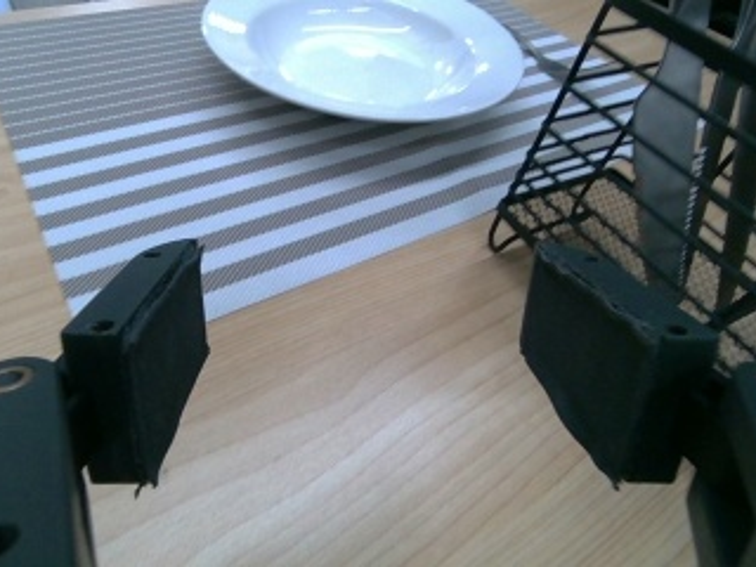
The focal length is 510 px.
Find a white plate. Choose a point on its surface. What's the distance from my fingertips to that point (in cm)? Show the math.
Where the fingertips would meet: at (378, 292), depth ~ 11.2 cm
White plate: at (369, 60), depth ~ 36.6 cm
Forward = object depth - fingertip depth = 36.6 - 11.2 = 25.4 cm
Right of the fingertips ~ 1.6 cm
Down from the fingertips ~ -16.2 cm
Straight-line distance = sqrt(forward**2 + right**2 + down**2) = sqrt(25.4**2 + 1.6**2 + (-16.2)**2) = 30.2 cm
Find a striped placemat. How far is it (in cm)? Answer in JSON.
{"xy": [164, 154], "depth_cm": 28.6}
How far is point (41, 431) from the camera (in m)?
0.061
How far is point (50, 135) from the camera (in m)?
0.285
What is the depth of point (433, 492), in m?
0.183
